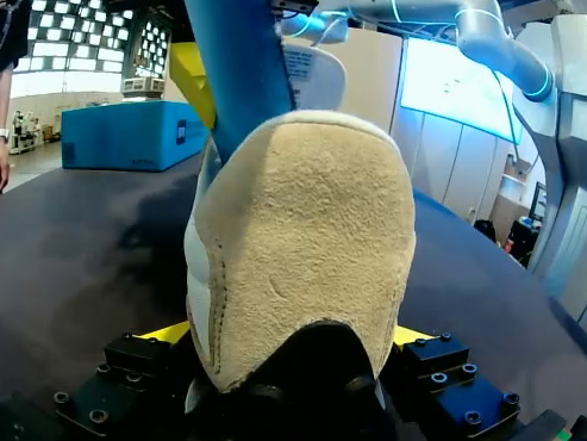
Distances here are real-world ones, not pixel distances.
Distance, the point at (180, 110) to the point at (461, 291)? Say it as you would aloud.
Twenty-three inches
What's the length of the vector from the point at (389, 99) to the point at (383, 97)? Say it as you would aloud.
Two inches
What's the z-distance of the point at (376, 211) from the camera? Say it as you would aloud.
Two inches
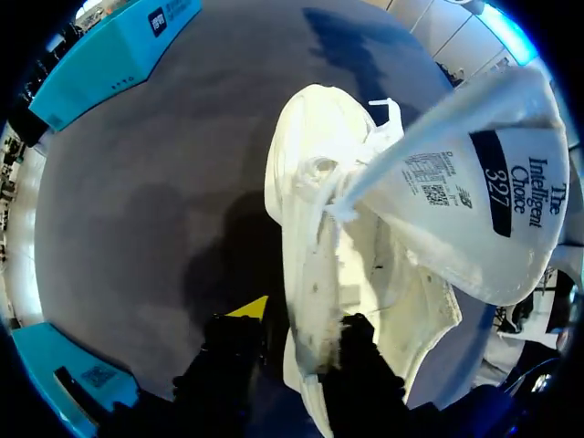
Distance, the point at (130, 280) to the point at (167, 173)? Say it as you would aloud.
Five inches
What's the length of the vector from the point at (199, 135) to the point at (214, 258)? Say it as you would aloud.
Five inches
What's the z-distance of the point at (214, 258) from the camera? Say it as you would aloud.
Six inches
